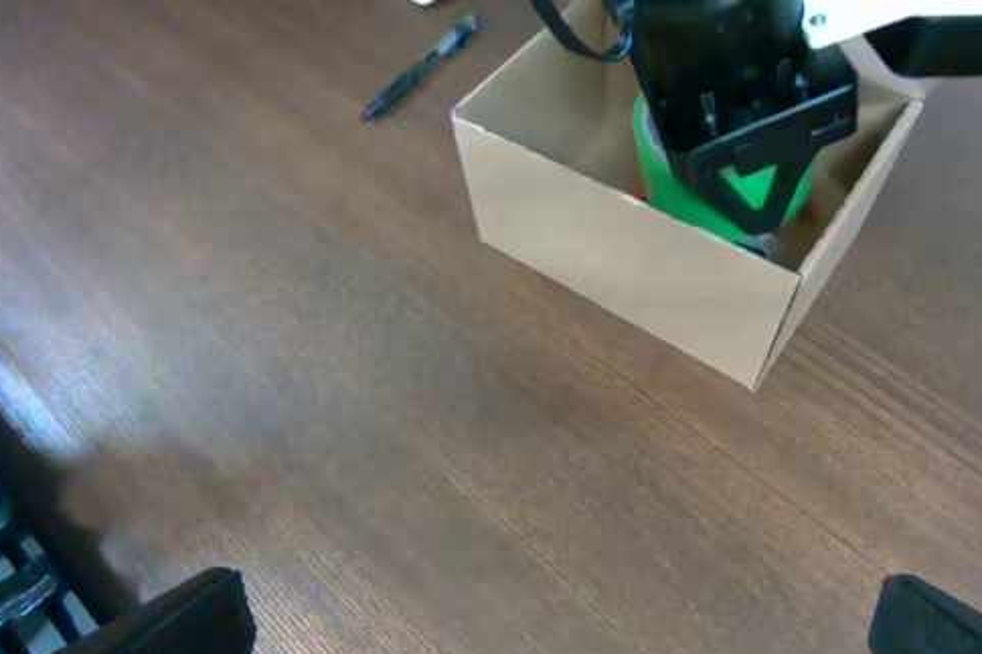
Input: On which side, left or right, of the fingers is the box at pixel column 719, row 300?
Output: Right
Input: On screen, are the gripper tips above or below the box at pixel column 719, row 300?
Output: Below
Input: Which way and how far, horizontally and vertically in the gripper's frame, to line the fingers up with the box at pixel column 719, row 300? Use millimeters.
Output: Right 71 mm; down 30 mm
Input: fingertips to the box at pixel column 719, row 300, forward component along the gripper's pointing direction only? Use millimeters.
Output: 218 mm
